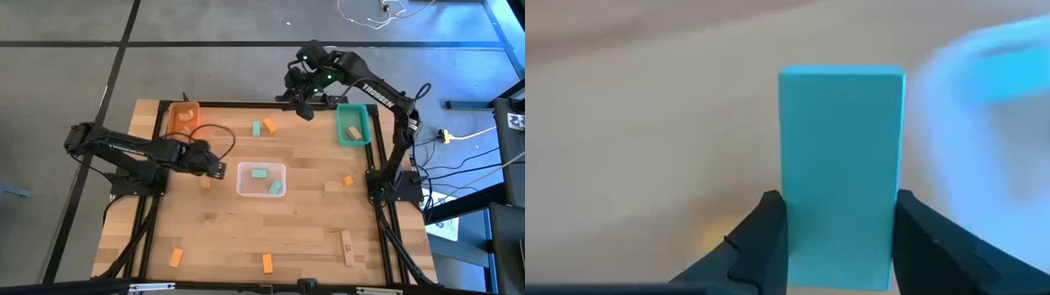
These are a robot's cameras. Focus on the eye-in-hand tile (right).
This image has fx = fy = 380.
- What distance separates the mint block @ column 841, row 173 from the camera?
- Around 9.3 centimeters.
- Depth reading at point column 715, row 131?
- Around 22.9 centimeters.
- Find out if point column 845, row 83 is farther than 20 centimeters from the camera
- No.
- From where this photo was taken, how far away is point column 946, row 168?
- Around 25.6 centimeters.
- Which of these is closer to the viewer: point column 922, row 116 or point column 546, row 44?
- Point column 546, row 44.
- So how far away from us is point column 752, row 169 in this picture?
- Around 23.3 centimeters.
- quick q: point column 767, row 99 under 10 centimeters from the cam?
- No.
